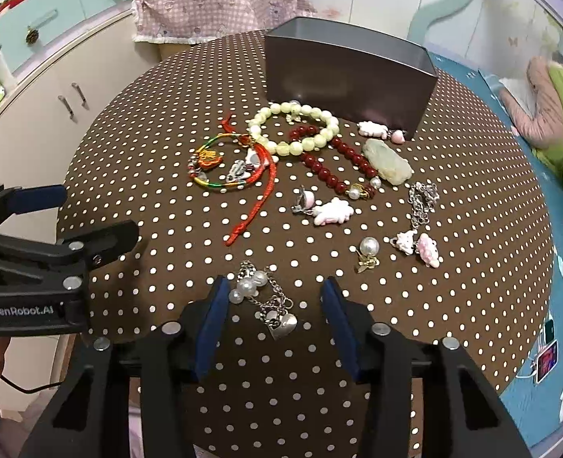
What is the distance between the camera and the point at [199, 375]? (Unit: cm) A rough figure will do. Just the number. 6
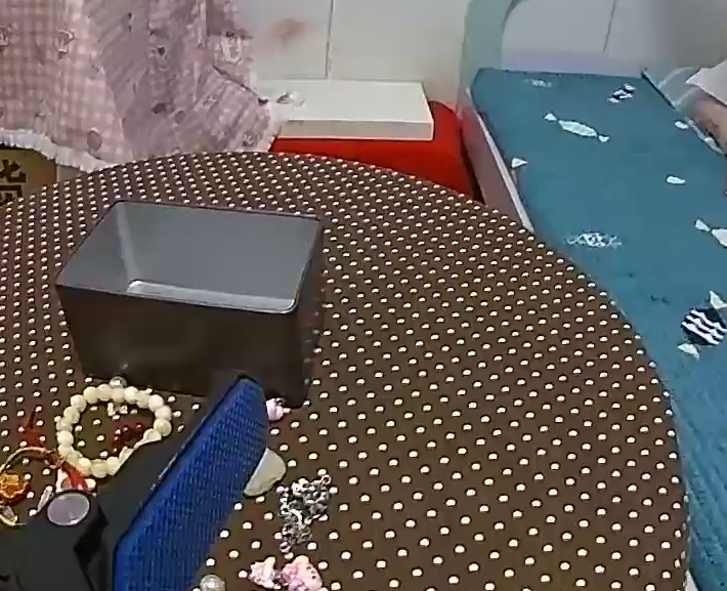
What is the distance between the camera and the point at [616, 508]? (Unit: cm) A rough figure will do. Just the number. 29
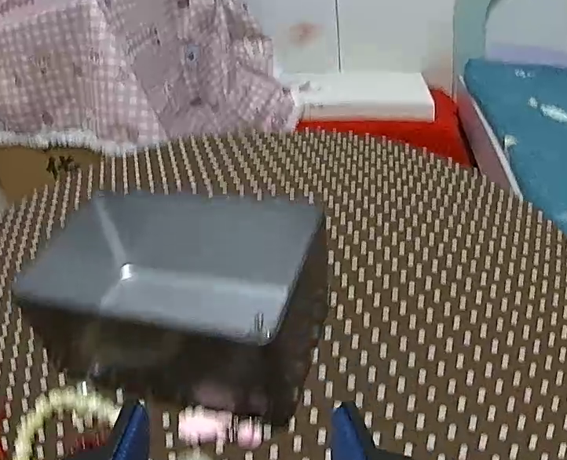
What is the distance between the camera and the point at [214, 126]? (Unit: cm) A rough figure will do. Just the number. 131
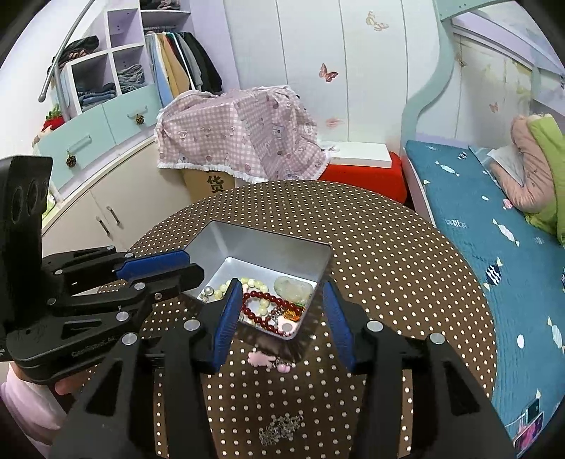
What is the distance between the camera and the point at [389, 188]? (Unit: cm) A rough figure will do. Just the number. 115
